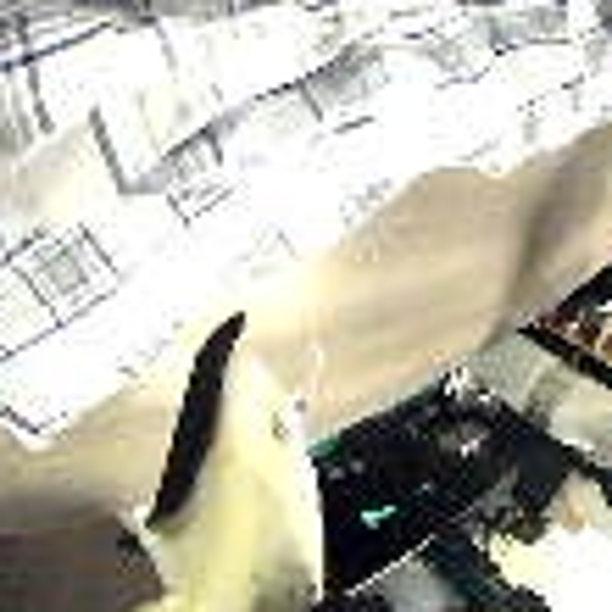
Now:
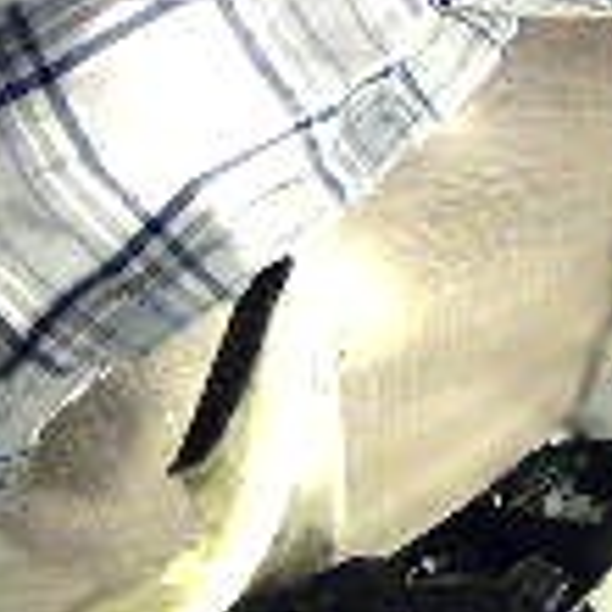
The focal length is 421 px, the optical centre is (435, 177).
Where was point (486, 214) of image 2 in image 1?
[414, 227]
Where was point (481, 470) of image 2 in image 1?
[395, 382]
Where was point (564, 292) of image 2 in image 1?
[460, 275]
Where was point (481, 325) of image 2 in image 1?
[404, 287]
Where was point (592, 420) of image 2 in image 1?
[486, 375]
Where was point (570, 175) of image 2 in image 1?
[470, 207]
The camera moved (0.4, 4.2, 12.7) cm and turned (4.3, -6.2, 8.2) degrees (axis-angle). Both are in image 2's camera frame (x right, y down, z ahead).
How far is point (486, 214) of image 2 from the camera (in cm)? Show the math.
Match in image 1: (414, 227)
Lens distortion: small
Corrected for the turn = (414, 227) rotated by (-4.3, 6.2, -8.2) degrees = (469, 259)
Shift in y = 259 - 214 = 45 px
Pixels from centre = 259 - 177 = 82 px
Depth = (focal length · move down - pixels from centre · move ahead) / shift = (421 · 4.2 - 82 · 12.7) / 45 = (1768.2 - 1041.4) / 45 = 726.8 / 45 = 16.2 cm
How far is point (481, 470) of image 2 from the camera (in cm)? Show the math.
Match in image 1: (395, 382)
Lens distortion: too large to triangulate
Depth ≈ 20.7 cm
